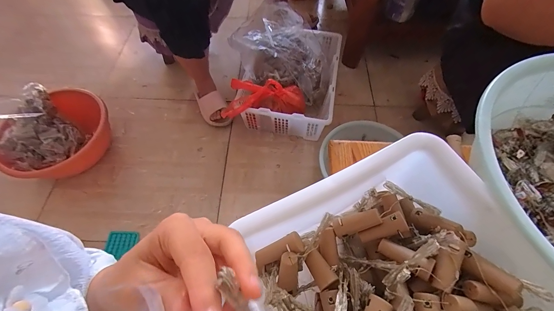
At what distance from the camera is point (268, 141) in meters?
1.014

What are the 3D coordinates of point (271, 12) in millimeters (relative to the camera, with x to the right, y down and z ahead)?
(-22, -552, 1002)

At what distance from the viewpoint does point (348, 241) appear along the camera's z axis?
12.44 inches

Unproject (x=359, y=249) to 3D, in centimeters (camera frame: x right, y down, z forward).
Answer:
(9.7, 11.0, 30.5)

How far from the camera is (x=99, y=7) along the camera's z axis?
1437mm

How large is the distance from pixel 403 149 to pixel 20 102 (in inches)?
45.02

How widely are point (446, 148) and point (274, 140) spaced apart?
0.771 metres

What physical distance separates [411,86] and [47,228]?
1.363m

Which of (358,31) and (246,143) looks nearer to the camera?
(246,143)

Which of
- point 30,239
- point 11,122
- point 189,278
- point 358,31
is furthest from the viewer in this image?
point 358,31

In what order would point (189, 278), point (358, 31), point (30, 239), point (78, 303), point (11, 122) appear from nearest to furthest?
point (189, 278), point (30, 239), point (78, 303), point (11, 122), point (358, 31)

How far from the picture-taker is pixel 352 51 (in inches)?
46.35

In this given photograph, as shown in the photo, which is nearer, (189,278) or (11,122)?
(189,278)

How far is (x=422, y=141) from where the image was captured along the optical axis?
272mm

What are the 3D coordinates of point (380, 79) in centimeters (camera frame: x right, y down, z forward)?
(49.4, -36.5, 124.5)

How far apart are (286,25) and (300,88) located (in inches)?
10.48

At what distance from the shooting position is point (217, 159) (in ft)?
3.246

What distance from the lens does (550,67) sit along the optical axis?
314 millimetres

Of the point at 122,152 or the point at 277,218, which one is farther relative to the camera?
the point at 122,152

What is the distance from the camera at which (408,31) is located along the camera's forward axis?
1107mm

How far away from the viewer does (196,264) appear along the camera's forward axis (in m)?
0.132

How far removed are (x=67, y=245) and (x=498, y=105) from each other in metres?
0.542

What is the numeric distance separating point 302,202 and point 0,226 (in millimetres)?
234
